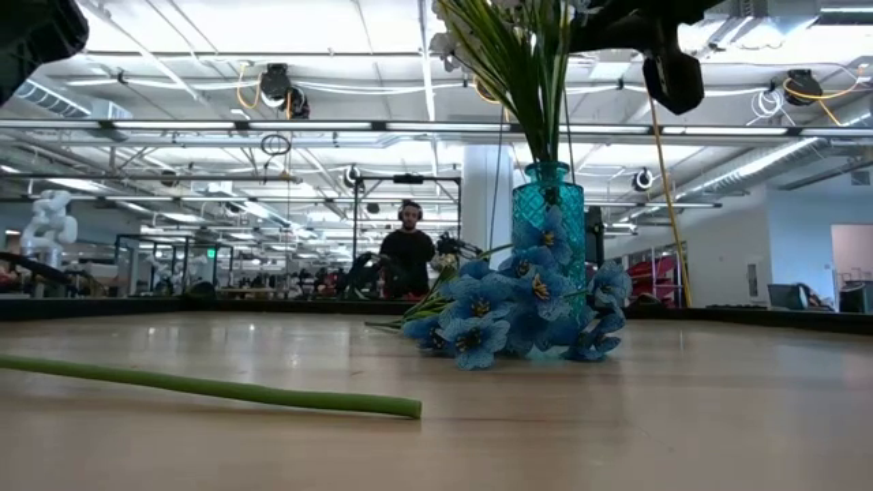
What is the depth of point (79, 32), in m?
0.534
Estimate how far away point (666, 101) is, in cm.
38.3
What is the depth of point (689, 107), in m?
0.364
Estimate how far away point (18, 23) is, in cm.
48.2
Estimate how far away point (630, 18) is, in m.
0.347
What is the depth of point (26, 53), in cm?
47.9
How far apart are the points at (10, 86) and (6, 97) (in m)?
0.014
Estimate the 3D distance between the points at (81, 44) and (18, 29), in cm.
7.3
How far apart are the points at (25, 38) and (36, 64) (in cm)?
2.8
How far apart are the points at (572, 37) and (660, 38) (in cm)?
7.2
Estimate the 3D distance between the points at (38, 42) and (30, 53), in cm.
1.7
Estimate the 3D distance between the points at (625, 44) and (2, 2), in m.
0.656
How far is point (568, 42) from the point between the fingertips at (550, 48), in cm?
1.6
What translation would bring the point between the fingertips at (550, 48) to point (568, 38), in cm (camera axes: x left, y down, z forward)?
-1.1, -0.2, -1.3
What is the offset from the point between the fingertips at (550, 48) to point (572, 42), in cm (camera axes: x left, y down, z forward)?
-1.4, 0.1, -1.3
